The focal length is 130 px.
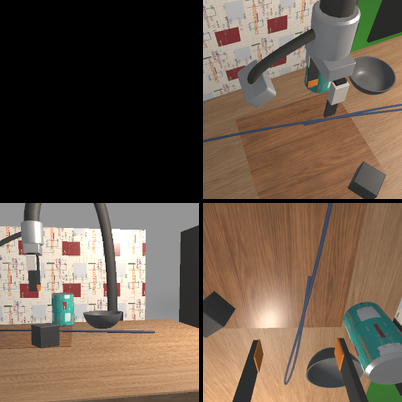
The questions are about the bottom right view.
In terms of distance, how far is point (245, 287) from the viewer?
230 millimetres

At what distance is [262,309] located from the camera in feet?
0.85

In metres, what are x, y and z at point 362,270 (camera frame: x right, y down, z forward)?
(0.098, -0.053, 0.219)

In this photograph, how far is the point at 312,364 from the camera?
29.2cm

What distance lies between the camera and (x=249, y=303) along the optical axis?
9.88 inches

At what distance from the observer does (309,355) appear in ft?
1.16

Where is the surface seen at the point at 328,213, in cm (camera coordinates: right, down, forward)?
(3.3, -11.4, 16.5)

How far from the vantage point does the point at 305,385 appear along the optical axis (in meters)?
0.44

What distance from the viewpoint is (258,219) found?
0.17 meters

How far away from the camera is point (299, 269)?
0.21 meters

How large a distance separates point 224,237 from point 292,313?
0.552 feet

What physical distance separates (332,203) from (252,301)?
0.652 feet

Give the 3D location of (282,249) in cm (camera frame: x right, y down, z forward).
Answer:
(-3.1, -8.0, 19.4)

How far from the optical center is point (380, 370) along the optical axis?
184 millimetres
